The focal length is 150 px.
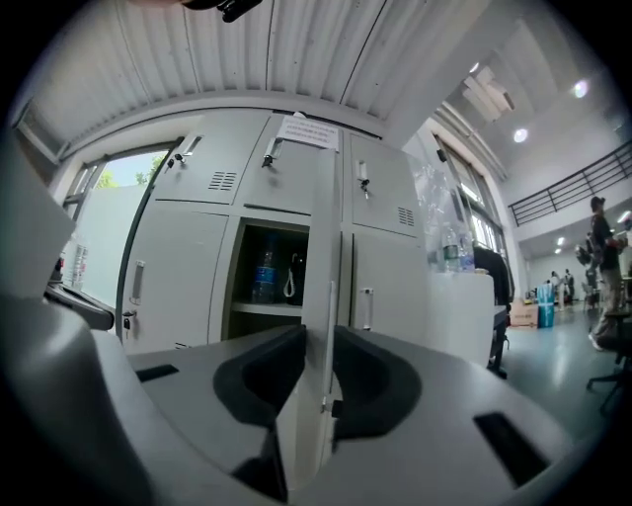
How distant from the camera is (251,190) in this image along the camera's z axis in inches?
13.83

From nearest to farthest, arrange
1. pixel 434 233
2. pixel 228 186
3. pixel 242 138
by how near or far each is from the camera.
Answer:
pixel 228 186 → pixel 242 138 → pixel 434 233

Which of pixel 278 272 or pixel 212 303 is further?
pixel 278 272

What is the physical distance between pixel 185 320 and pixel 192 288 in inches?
3.03

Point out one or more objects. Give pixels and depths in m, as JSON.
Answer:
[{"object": "door", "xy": [320, 257], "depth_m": 0.122}]

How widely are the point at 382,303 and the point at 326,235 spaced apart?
0.329 metres

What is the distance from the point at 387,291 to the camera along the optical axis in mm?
380

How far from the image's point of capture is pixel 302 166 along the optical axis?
40.7 cm

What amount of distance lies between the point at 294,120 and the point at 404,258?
2.064 feet

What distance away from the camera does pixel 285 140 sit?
41.6cm

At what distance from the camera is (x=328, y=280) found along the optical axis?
11.8 centimetres

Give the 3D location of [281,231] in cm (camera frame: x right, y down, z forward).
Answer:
(-10.3, -6.0, 41.0)

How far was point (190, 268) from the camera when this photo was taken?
0.279 meters

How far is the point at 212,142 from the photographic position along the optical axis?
363 millimetres

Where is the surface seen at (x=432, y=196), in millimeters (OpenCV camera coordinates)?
(534, -268, 578)

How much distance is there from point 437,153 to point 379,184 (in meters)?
2.231

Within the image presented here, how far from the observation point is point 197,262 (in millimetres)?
287
